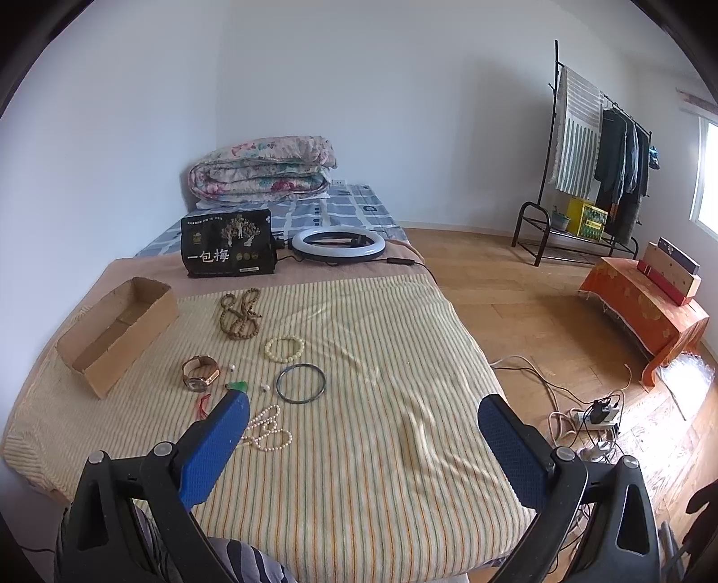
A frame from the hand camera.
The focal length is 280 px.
deeper object, the wristwatch at 201,372 vs the spot at 322,150: the spot at 322,150
depth of the striped cloth at 359,426: 12.5 inches
which nearer the spot at 586,327 vs the spot at 422,534: the spot at 422,534
direct distance the wristwatch at 201,372–the striped cloth at 359,426: 9.8 inches
deeper object, the spot at 351,301 vs the clothes rack at 555,112: the clothes rack at 555,112
depth at the spot at 526,331: 39.7 inches
